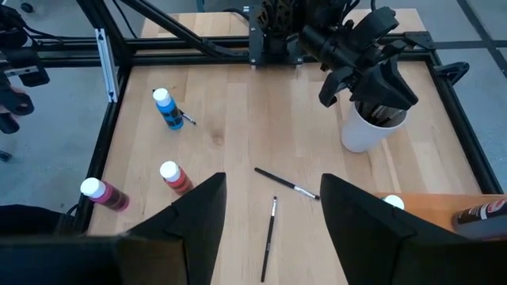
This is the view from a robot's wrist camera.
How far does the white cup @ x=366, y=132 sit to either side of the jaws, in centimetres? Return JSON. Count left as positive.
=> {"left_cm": -17.7}
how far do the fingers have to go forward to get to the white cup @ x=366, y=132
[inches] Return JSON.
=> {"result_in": 12.0}
